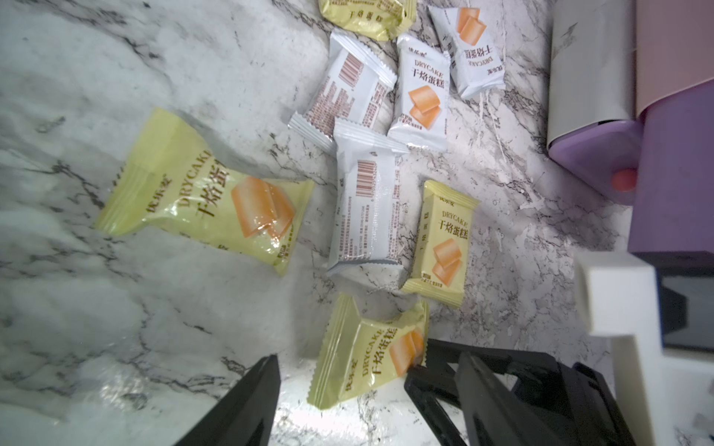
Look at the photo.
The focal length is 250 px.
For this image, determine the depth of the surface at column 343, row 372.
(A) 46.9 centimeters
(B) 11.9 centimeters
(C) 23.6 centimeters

(B) 11.9 centimeters

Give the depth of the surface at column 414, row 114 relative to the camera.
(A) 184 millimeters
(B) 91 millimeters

(A) 184 millimeters

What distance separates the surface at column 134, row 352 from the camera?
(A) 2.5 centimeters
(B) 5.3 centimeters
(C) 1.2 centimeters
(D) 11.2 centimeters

(D) 11.2 centimeters

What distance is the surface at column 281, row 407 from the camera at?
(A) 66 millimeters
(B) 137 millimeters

(B) 137 millimeters

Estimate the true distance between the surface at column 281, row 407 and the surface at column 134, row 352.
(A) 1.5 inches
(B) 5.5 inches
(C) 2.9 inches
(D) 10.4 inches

(C) 2.9 inches

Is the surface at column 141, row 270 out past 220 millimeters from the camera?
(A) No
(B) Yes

(A) No

